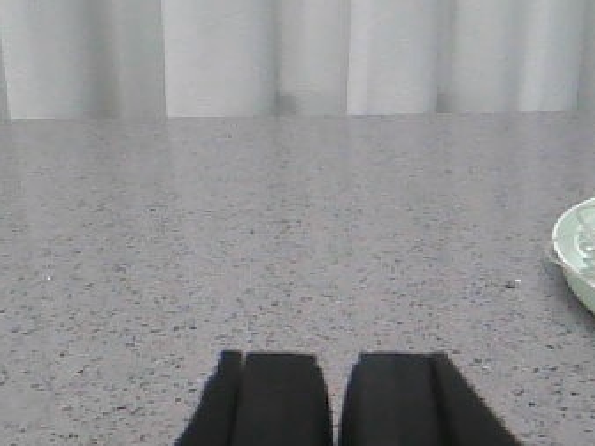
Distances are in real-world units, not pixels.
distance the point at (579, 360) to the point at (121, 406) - 169 mm
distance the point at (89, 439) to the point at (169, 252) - 163 mm
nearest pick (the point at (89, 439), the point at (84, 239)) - the point at (89, 439)
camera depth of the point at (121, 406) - 309 mm
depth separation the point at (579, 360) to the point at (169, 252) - 121 mm
